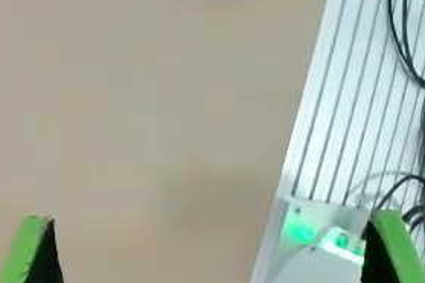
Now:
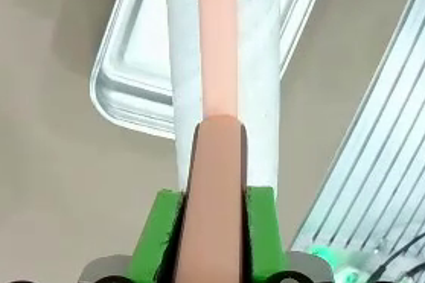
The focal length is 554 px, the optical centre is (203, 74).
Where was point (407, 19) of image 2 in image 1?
out of view
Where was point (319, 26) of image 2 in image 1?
out of view
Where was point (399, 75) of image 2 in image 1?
out of view
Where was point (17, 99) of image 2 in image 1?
out of view
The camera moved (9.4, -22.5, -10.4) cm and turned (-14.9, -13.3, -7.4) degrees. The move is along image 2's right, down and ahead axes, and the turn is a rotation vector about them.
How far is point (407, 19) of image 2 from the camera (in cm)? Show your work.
In image 1: out of view, so can't triangulate
Depth ≈ 63.7 cm
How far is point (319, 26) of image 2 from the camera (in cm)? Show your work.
In image 1: out of view, so can't triangulate
Depth ≈ 44.5 cm
